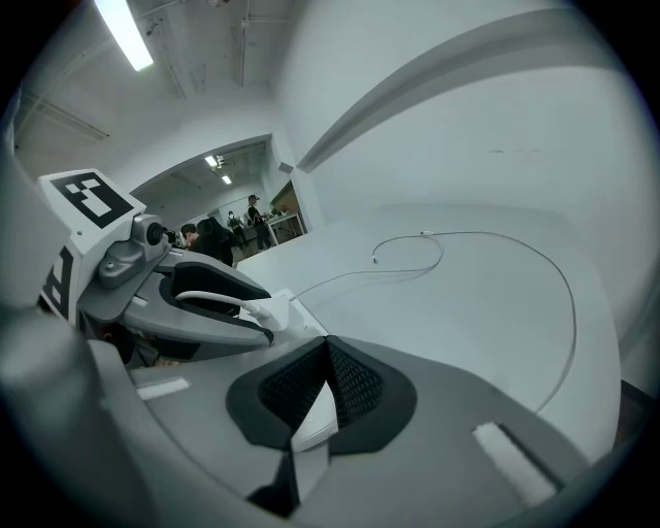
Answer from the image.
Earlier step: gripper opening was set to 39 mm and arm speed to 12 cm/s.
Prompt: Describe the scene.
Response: A fisheye view shows a grey gripper with black textured fingers over a white table, with a second gripper bearing black-and-white square markers on the left. A thin, pale cable loops across the table beside a plain white wall. In the background, several people are in another part of the room under bright ceiling lights.

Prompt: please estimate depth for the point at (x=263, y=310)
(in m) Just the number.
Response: 0.11

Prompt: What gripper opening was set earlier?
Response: 39 mm

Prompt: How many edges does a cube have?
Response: A cube has 12 edges.

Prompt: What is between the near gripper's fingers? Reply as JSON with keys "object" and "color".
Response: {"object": "flat-sided item", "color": "white"}

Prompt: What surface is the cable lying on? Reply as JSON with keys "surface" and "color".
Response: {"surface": "table", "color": "white"}

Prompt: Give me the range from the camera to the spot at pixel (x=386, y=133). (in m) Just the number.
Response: 0.87

